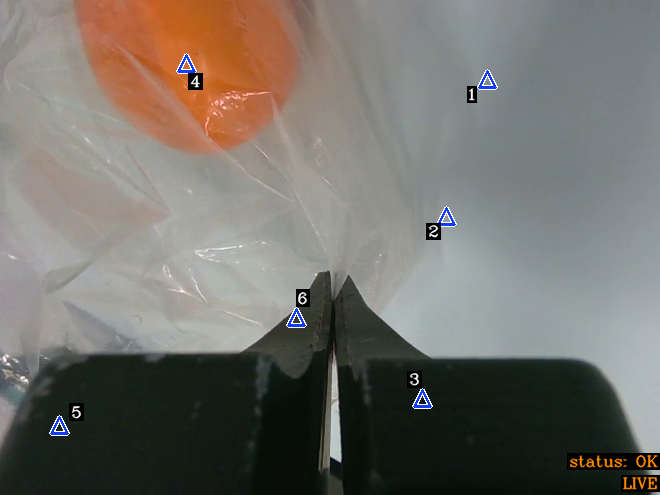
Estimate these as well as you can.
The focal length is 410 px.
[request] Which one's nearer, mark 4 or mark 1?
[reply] Closer: mark 1
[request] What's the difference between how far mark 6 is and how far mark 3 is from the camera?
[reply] By about 0.07 m.
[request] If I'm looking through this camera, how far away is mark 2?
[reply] It's 0.17 m away.
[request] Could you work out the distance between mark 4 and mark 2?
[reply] Roughly 0.13 m in a straight line.
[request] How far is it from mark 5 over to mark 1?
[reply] 0.15 m or so.
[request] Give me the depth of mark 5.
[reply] It's about 0.03 m away.
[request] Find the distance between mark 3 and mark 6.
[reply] Around 0.08 m.
